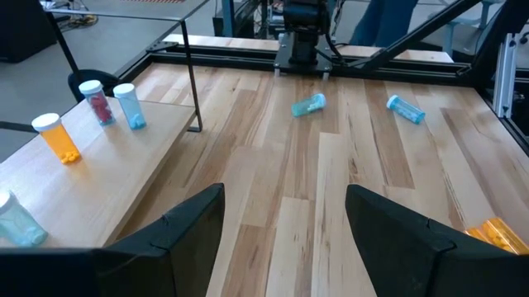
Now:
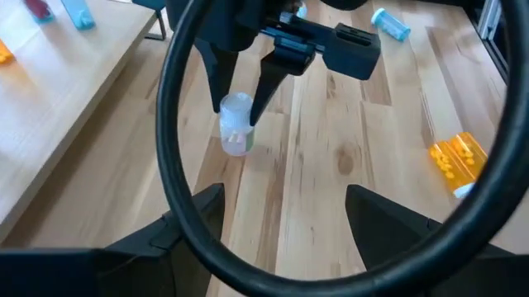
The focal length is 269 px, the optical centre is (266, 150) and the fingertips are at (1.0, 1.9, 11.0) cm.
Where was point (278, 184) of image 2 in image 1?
[306, 273]
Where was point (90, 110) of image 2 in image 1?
[136, 203]
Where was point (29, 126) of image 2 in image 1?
[86, 220]
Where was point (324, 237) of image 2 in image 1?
out of view
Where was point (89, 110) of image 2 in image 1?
[136, 203]
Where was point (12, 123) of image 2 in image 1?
[73, 217]
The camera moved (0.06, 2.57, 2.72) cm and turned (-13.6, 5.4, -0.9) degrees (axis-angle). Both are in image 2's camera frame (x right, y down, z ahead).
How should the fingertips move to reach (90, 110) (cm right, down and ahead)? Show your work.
Match in image 1: (136, 203)
Lens distortion: small
With the camera's turn undone = (136, 203) rotated by (13.6, -5.4, 0.9) degrees = (105, 137)
Disparity in y = 137 - 110 = 27 px
Pixels from centre = 137 - 150 = -13 px
Depth = (focal length · move down - pixels from centre · move ahead) / disparity = (269 · 2.57 - (-13) · 2.72) / 27 = (691.33 - (-35.36)) / 27 = 726.69 / 27 = 26.9 cm
Right of the camera ≈ -17.8 cm
Down from the camera ≈ -4.1 cm
From the fingertips = (right, down, depth) - fingertips = (-17.8, -4.1, 26.9) - (1.0, 1.9, 11.0) = (-18.8, -6.0, 15.9) cm
Between the fingers? no
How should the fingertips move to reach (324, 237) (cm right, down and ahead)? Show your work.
Match in image 1: out of view, so can't triangulate
Estimated depth ≈ 24.5 cm
Right of the camera = (x - centre x) · depth / focal length = (324 - 266) · 24.5 / 269 = 5.3 cm
Down from the camera = (y - centre y) · depth / focal length = (237 - 150) · 24.5 / 269 = 7.9 cm
From the fingertips = (right, down, depth) - fingertips = (5.3, 7.9, 24.5) - (1.0, 1.9, 11.0) = (4.3, 6.0, 13.5) cm
Between the fingers? no
